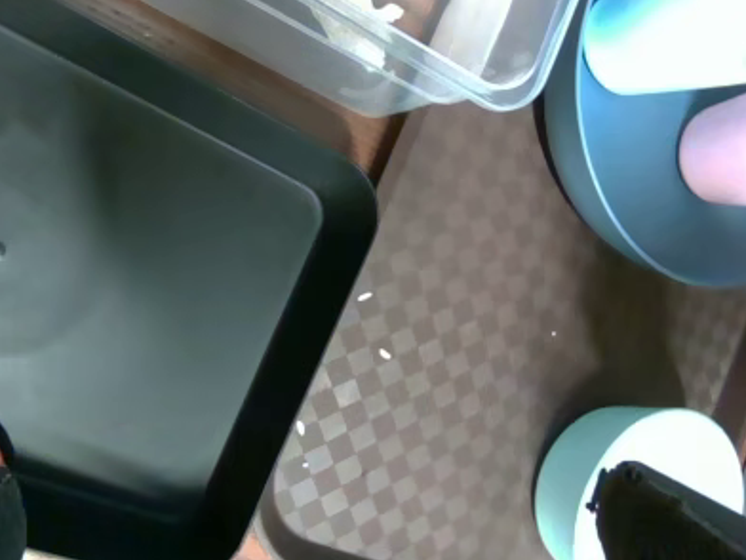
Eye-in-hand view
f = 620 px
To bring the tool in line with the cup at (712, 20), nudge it right.
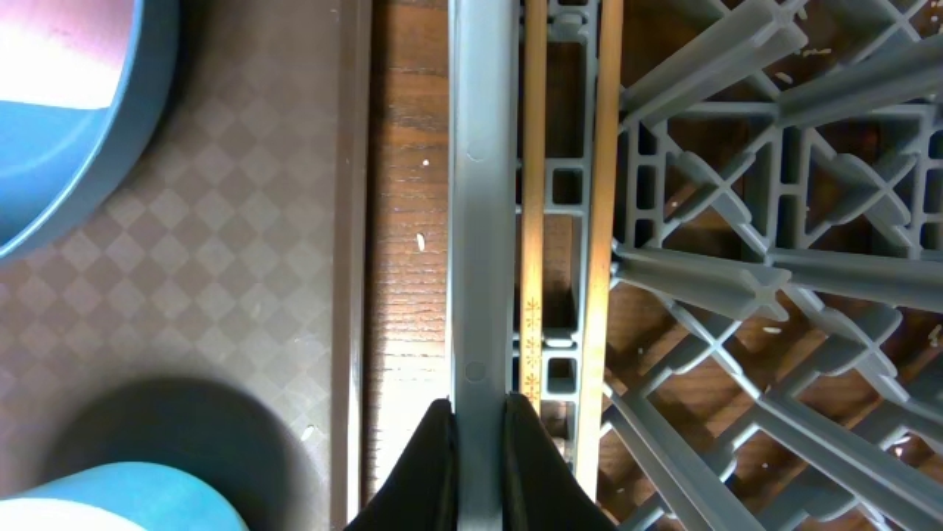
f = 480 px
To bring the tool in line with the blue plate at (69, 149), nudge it left.
